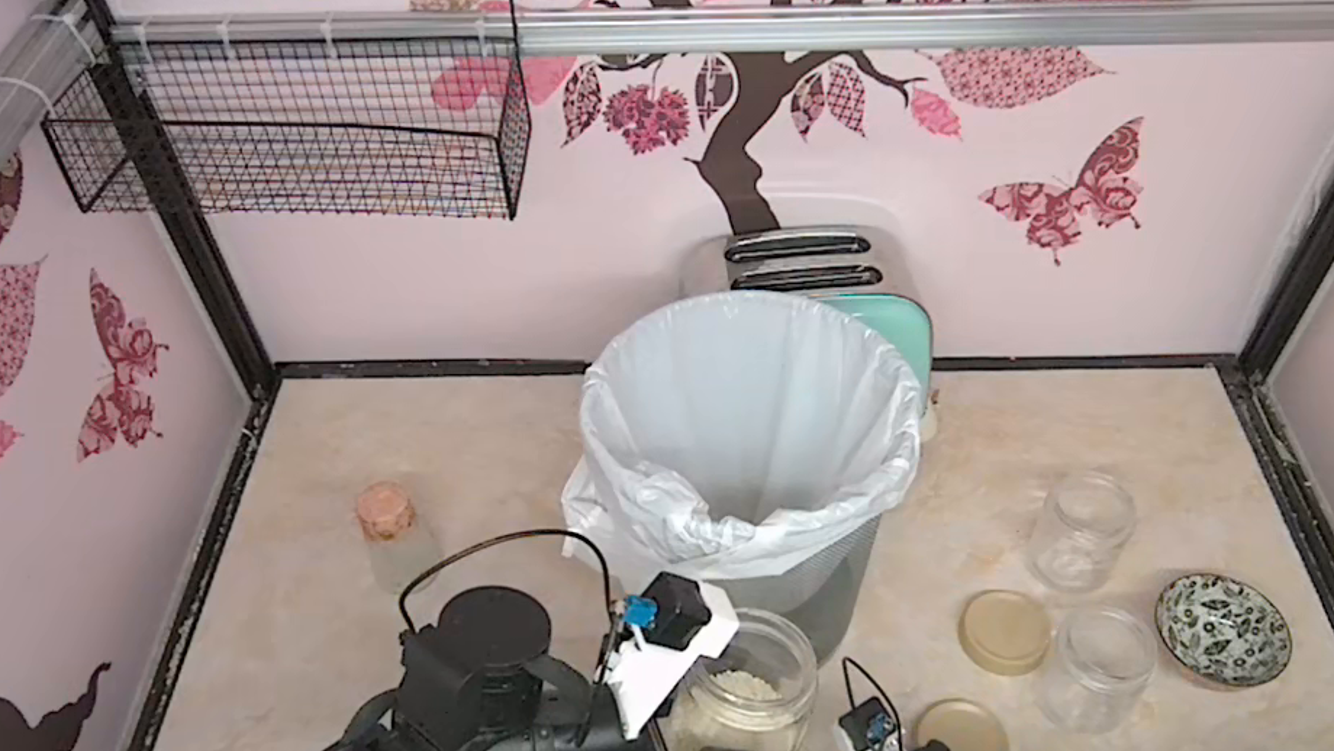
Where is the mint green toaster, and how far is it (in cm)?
(864, 273), 107.6 cm
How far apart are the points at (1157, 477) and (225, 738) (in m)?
0.973
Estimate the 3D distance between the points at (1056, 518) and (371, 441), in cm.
73.2
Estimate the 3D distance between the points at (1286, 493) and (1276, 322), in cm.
20.1
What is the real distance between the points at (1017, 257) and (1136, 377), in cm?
20.0
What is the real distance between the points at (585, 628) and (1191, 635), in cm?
57.7
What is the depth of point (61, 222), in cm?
84.8
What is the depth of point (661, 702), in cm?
57.7
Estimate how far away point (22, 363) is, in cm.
85.8
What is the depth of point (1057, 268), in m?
1.208
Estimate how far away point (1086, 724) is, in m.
0.957
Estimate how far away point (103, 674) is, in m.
0.968
